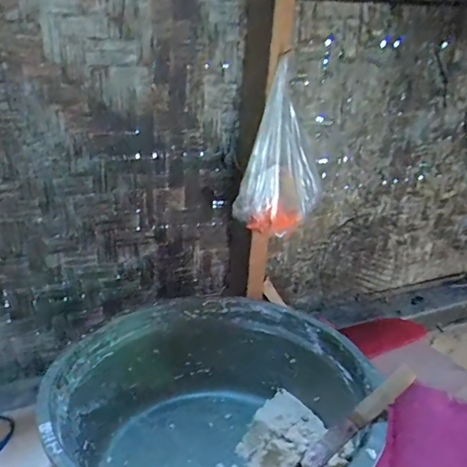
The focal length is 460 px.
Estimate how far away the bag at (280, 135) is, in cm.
86.7
